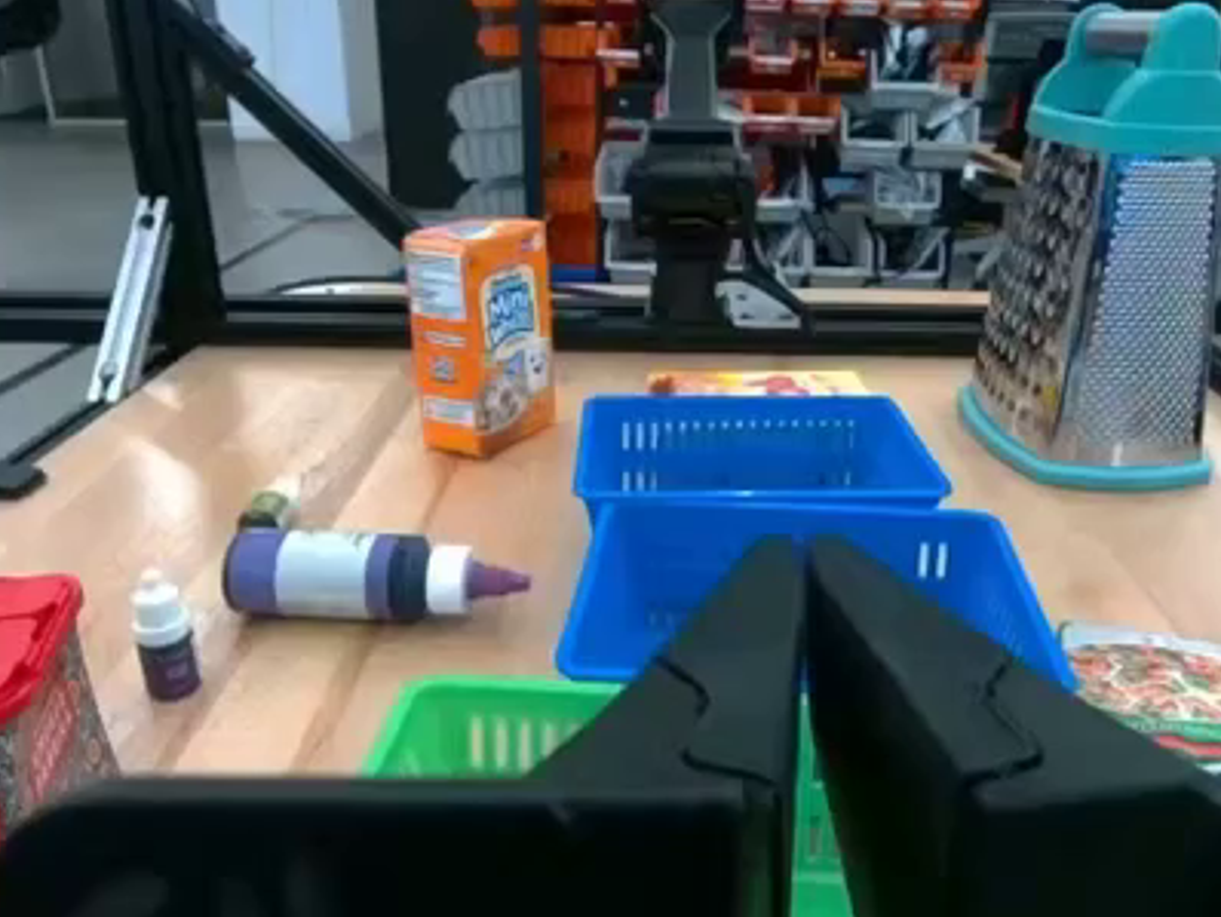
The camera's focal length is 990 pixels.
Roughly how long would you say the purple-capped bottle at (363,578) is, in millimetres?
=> Around 119 millimetres, longest side.
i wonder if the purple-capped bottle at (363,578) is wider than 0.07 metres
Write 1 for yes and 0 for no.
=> 0
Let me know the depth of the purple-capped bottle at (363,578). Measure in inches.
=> About 15.3 inches from the camera.
